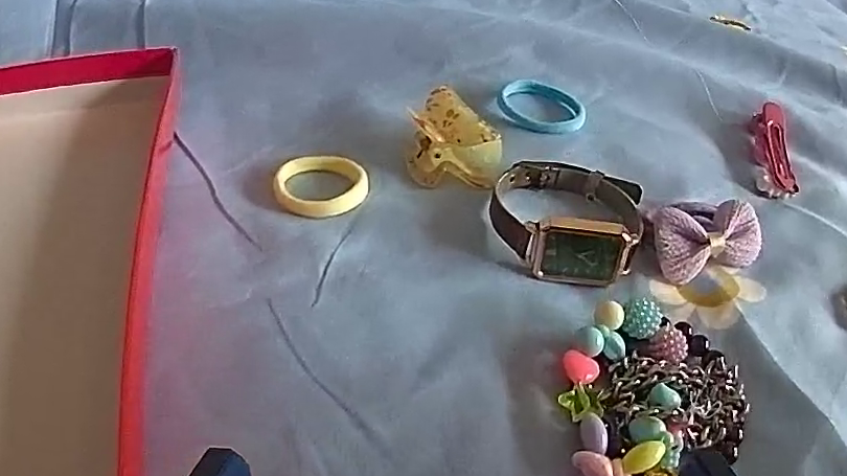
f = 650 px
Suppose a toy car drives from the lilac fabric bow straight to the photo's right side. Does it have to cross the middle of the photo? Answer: No
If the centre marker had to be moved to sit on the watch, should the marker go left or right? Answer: Right
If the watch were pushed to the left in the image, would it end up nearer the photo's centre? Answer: Yes
